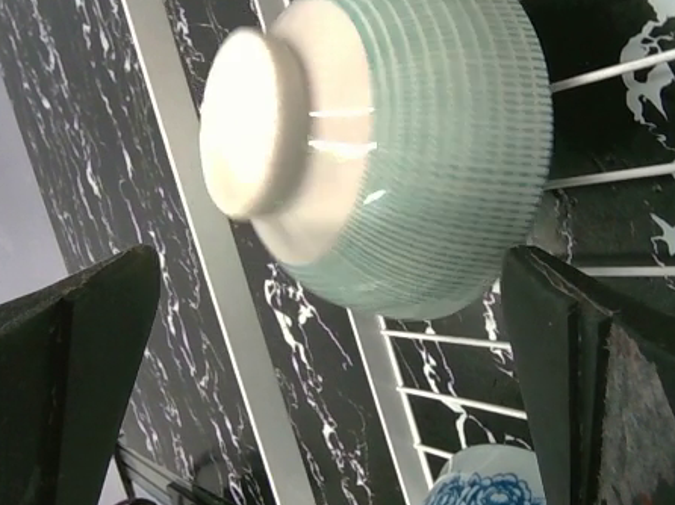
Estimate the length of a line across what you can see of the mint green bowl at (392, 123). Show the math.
Real size ≈ 9.1 cm
Edge pixels: (200, 139), (551, 139)
Size in the image = 551 - 200 = 351 px
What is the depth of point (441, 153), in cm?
13.3
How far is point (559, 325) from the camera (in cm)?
11.1
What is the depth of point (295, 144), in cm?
13.8
